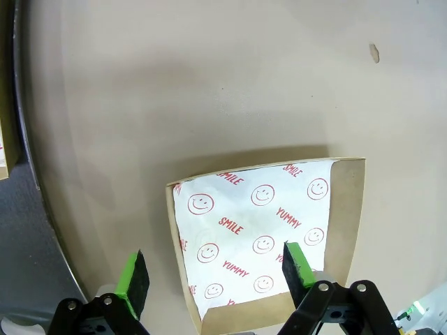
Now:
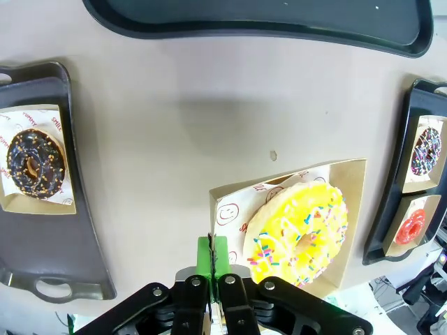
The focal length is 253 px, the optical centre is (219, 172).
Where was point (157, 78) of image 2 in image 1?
out of view
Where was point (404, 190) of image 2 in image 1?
out of view
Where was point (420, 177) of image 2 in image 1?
out of view
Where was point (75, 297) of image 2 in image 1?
out of view
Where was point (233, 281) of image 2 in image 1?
on the gripper
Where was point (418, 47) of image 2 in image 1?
out of view
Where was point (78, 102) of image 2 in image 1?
out of view
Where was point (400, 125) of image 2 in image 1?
out of view
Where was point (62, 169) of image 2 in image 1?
out of view
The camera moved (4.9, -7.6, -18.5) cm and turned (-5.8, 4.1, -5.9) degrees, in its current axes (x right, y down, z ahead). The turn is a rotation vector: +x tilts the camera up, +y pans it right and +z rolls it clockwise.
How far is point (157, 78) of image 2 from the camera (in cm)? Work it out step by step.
Same point in image 1: out of view, so can't triangulate
Depth by eye ≈ 28.2 cm
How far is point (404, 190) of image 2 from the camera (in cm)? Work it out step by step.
Same point in image 1: out of view, so can't triangulate
Depth by eye ≈ 38.2 cm
